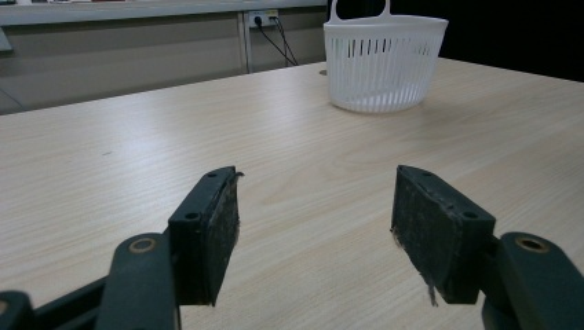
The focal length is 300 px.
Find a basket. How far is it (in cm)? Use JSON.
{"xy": [382, 47], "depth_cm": 30.8}
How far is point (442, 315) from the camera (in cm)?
13.8
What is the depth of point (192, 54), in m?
1.55
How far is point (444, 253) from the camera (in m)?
0.07
